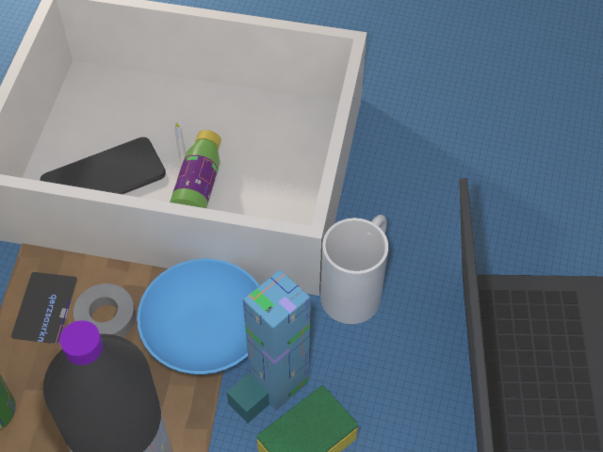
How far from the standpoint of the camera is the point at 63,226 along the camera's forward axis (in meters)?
1.119

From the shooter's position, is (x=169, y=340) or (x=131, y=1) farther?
(x=131, y=1)

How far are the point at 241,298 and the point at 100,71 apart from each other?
15.88 inches

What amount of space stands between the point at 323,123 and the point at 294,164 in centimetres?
7.4

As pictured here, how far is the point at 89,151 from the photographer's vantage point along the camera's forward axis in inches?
49.03

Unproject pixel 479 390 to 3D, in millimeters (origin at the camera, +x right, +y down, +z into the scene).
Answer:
(153, 142, 863)

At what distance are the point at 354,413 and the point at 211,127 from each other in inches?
16.59

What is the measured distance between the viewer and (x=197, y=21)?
122.0 cm

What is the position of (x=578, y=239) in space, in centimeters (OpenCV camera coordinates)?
(32.7, 1.6, 118.0)

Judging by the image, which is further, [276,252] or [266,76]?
[266,76]

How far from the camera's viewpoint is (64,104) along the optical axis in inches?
50.64

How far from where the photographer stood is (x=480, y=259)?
1165 mm

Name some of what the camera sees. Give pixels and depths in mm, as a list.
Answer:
- phone (112, 169): 1220 mm

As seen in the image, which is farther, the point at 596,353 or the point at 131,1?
the point at 131,1

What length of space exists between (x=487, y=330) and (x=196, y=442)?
33.8 cm

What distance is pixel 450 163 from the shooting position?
1241 millimetres

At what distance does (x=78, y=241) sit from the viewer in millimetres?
1141

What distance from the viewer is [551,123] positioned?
4.190 ft
